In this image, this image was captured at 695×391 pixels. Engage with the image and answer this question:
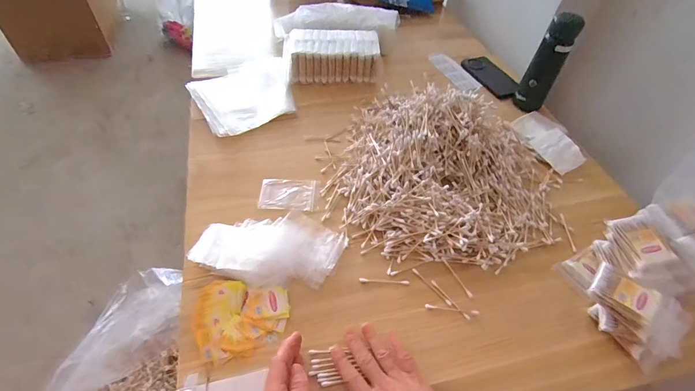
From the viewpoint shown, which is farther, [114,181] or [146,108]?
[146,108]

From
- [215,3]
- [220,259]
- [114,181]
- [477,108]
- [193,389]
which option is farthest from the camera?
[114,181]

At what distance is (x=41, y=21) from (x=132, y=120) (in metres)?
0.62

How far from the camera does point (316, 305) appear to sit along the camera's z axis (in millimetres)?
475

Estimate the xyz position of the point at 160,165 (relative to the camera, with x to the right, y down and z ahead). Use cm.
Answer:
(-71.3, -11.6, 135.7)

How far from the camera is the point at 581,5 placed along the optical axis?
0.72 metres

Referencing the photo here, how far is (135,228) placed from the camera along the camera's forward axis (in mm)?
1107

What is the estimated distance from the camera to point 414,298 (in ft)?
1.59

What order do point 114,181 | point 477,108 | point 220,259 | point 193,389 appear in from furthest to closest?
1. point 114,181
2. point 477,108
3. point 220,259
4. point 193,389

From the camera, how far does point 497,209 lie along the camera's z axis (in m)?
0.57

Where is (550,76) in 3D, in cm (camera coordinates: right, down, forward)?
(37.7, -22.2, 66.0)

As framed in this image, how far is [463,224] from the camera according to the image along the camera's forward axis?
0.52 metres

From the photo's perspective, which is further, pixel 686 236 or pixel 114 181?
pixel 114 181

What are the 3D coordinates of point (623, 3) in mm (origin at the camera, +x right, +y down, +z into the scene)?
(500, -347, 643)

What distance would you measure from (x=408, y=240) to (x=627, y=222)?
11.35 inches

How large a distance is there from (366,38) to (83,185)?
1213mm

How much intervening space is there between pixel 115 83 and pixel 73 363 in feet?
4.36

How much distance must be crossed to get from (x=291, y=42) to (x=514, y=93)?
48.4 cm

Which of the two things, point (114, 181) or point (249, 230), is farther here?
point (114, 181)

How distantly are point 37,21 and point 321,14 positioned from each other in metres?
1.49

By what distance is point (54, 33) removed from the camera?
1.57 m

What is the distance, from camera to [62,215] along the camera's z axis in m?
1.27

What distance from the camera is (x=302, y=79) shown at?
0.77m
